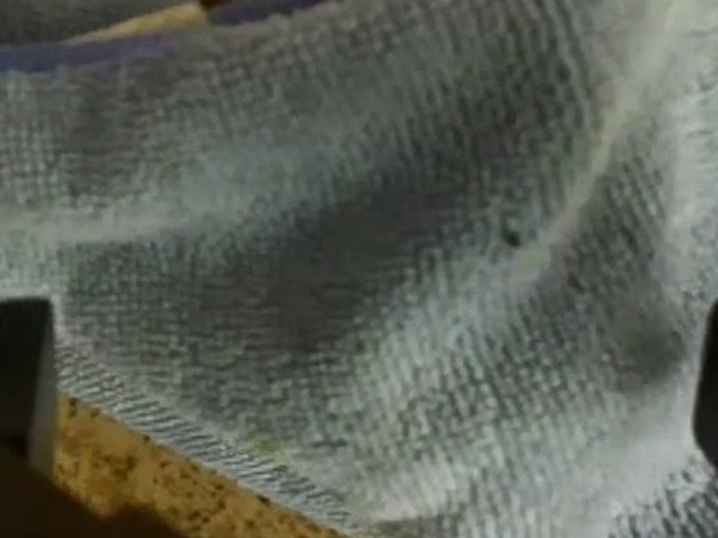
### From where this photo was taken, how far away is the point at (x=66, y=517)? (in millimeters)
About 99 millimeters

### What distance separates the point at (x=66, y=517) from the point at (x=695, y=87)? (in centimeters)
About 11.9 centimeters

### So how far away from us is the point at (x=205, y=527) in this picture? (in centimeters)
About 26.4 centimeters

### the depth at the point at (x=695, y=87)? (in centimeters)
About 18.1 centimeters

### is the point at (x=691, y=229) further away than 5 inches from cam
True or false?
True

